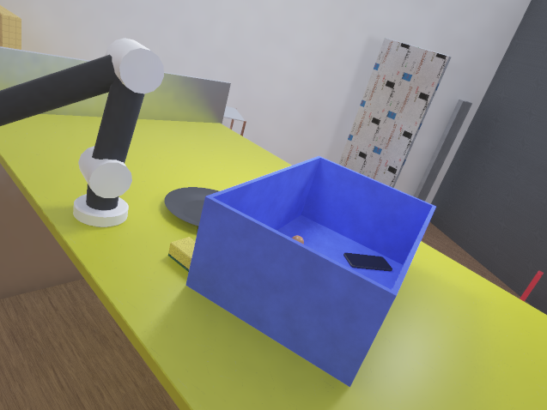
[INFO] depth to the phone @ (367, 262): 45.2 in
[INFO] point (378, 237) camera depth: 48.4 in
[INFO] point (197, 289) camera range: 32.9 in
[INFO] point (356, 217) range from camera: 49.1 in
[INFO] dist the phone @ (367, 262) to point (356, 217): 6.5 in
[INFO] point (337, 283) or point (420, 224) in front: point (337, 283)
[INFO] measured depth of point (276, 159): 72.8 in
